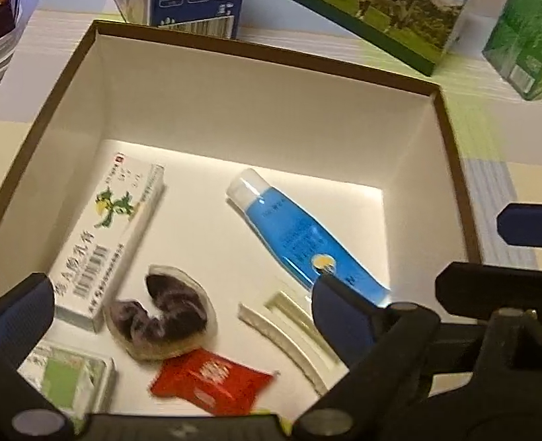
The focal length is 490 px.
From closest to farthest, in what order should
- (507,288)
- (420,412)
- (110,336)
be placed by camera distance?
(420,412), (507,288), (110,336)

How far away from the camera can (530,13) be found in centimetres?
49.4

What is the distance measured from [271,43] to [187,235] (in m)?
0.257

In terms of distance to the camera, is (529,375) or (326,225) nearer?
(529,375)

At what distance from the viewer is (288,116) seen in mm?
355

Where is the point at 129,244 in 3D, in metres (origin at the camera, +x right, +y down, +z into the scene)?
(-0.091, 0.016, 0.312)

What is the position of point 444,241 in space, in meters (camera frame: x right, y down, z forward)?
(0.107, 0.015, 0.291)

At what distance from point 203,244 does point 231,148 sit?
3.27 inches

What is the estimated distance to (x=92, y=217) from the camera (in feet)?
1.027

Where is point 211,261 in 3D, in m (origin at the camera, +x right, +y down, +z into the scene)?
(-0.042, 0.029, 0.347)

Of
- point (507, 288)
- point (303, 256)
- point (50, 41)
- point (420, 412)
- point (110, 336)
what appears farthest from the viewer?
point (50, 41)

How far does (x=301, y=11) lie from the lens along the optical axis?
55.3 cm

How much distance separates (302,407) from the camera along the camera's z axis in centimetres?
30.2

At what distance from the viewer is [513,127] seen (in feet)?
1.683

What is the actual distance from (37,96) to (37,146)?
0.188 m

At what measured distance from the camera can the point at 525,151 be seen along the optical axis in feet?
1.625

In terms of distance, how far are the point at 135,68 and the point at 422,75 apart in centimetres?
34.2

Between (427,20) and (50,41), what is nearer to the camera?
(50,41)

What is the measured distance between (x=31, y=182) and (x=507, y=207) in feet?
0.776

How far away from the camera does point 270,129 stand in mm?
367

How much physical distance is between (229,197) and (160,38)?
0.133 metres

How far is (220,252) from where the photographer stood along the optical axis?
353mm
